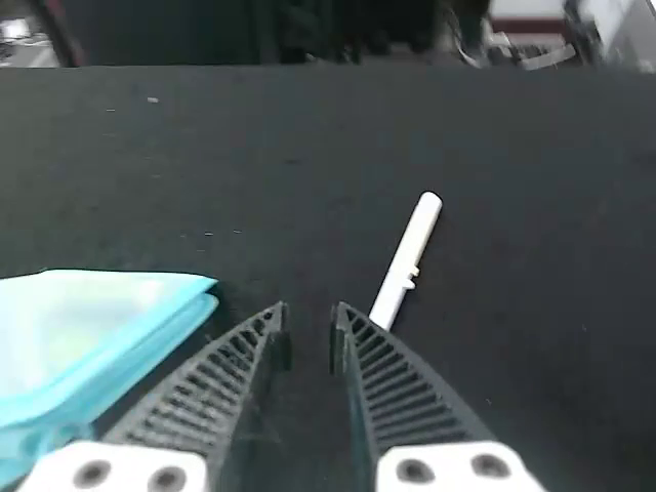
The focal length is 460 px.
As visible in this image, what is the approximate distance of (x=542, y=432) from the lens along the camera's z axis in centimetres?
23.5

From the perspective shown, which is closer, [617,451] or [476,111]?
[617,451]

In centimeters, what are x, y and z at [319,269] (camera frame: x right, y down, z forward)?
(-1.2, 1.5, 30.2)

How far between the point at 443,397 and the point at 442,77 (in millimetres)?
350

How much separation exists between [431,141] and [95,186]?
0.864 ft

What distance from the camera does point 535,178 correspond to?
0.323m

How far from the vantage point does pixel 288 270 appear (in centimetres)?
30.4

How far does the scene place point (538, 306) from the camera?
272 millimetres

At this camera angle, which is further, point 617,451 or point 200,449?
point 617,451

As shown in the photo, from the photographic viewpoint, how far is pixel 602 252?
28.7 cm

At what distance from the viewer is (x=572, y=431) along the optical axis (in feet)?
0.767

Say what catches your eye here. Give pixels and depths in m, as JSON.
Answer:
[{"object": "loose pen", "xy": [407, 259], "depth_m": 0.294}]

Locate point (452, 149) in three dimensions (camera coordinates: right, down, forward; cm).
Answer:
(8.6, -7.3, 34.6)

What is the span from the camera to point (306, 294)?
29.3cm

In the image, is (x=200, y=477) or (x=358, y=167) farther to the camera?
(x=358, y=167)

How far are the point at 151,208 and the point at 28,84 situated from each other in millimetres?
240

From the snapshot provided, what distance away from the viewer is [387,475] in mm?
75

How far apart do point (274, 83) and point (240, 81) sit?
0.106ft
